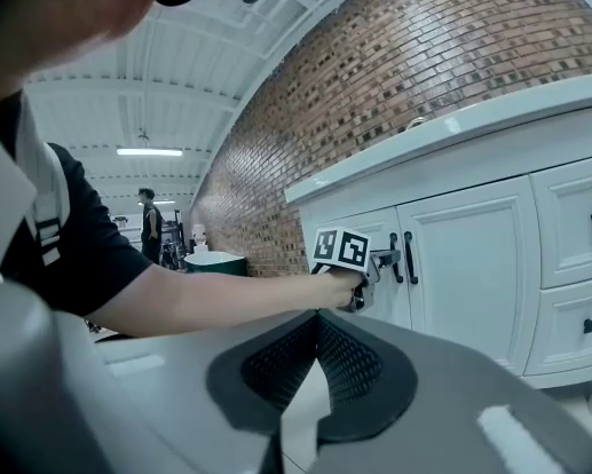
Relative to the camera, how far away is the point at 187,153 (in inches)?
113.15

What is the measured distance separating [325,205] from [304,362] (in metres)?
0.471

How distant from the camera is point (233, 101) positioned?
195.2cm

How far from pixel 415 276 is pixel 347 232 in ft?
0.650

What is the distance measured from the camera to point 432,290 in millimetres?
295

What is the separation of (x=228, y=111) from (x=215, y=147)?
869mm

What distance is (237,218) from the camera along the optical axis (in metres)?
2.313

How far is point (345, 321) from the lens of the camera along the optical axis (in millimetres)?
91

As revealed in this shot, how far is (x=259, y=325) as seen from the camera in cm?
8.9

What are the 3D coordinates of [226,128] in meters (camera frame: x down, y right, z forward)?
(-1.674, -1.140, 2.373)

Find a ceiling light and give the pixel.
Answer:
[147, 151]

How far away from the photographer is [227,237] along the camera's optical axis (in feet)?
9.018

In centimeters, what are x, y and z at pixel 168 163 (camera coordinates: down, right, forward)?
(-148.1, -270.0, 306.9)

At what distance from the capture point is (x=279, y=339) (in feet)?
0.255

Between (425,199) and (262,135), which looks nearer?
(425,199)

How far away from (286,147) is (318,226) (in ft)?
3.557

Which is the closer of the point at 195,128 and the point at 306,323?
the point at 306,323

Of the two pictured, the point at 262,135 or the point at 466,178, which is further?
the point at 262,135
